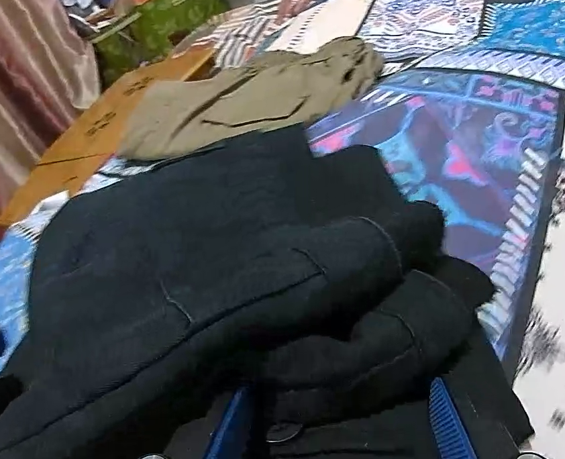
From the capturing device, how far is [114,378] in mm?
105

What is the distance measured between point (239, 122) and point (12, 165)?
1.456 metres

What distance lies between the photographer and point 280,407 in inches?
4.51

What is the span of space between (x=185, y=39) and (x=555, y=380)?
1274mm

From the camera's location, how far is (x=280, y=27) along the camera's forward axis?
0.697 m

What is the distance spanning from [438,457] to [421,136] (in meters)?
0.212

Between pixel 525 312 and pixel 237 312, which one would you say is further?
pixel 525 312

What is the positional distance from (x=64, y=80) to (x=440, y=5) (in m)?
1.615

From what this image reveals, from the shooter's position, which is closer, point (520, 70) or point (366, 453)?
point (366, 453)

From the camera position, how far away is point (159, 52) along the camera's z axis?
1.503m

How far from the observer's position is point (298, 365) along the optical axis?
0.113m

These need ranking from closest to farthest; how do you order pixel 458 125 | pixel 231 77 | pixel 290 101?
pixel 458 125 → pixel 290 101 → pixel 231 77

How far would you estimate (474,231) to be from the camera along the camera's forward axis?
207 mm

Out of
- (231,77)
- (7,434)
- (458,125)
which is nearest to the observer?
(7,434)

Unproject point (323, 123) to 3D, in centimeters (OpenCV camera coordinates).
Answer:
(2.9, -8.1, 30.6)

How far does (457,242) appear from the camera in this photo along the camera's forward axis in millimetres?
203

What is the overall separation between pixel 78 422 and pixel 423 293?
0.380ft

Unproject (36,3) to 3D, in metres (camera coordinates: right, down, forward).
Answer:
(-1.099, -1.017, 1.376)

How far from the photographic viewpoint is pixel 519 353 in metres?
0.139

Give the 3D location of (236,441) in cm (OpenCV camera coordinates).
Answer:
(-1.3, 5.1, 9.2)

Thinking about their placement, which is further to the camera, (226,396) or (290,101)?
(290,101)

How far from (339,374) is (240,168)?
13.3cm

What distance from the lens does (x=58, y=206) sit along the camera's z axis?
546 millimetres
